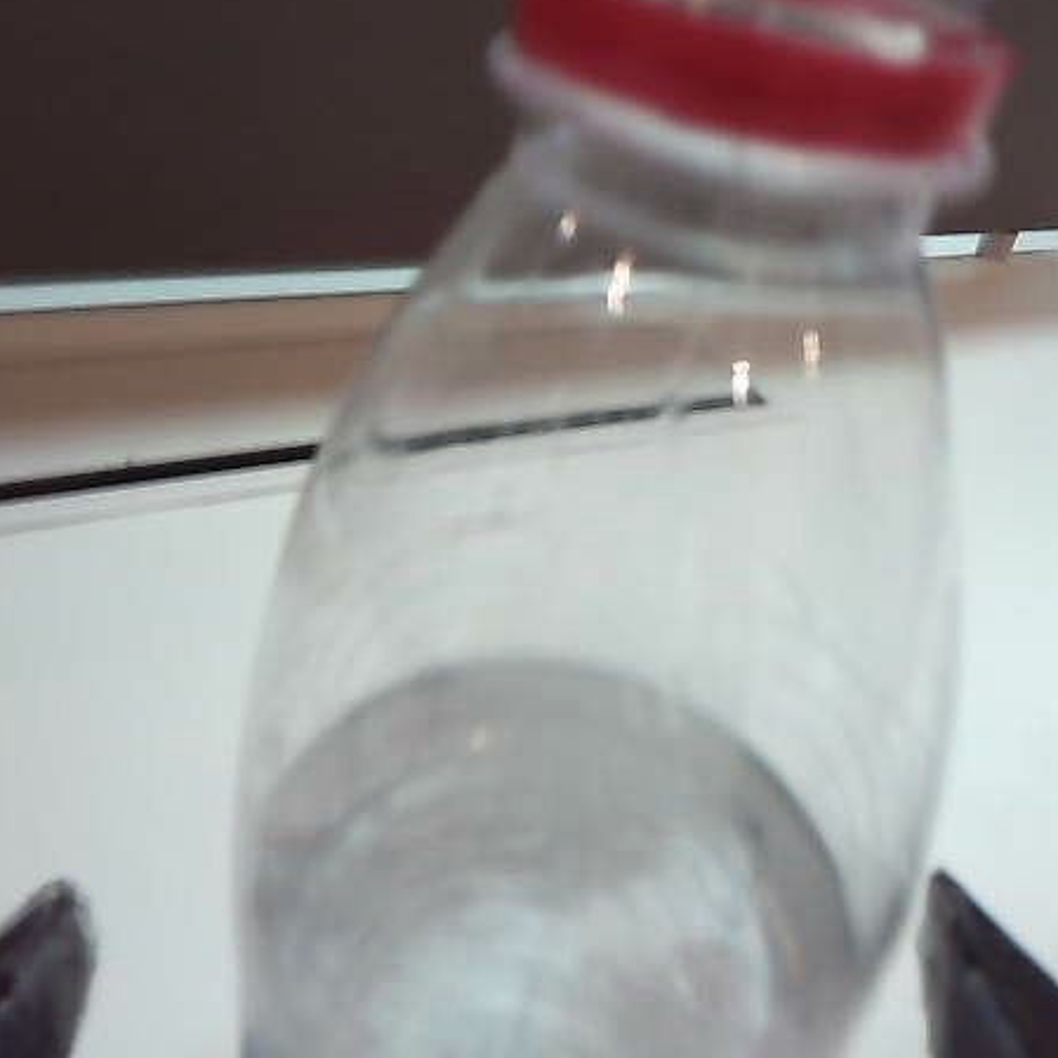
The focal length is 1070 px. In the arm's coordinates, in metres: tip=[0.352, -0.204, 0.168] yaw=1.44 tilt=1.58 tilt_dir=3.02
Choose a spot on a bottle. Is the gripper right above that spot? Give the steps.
Bottle: at (597, 726)
Going straight down, the gripper lands: below the picture
Gap right in the picture ≈ 0.024 m
Gap up in the picture ≈ 0.179 m
Picture right, in the arm's axes = (cos(yaw), sin(yaw)) = (cos(1.44), sin(1.44)) = (0.130, 0.991)
Picture up, in the arm's axes = (-sin(yaw), cos(yaw)) = (-0.991, 0.130)
Move = gap right * picture right + gap up * picture up = 0.024 * (0.130, 0.991) + 0.179 * (-0.991, 0.130) = (-0.174, 0.047) m
New position = tip + move = (0.352, -0.204) + (-0.174, 0.047) = (0.178, -0.157) m
Length of the move = sqrt((-0.174)^2 + 0.047^2) = 0.180 m
Lined up (within 0.02 m)? 0.180 >= 0.02, so no
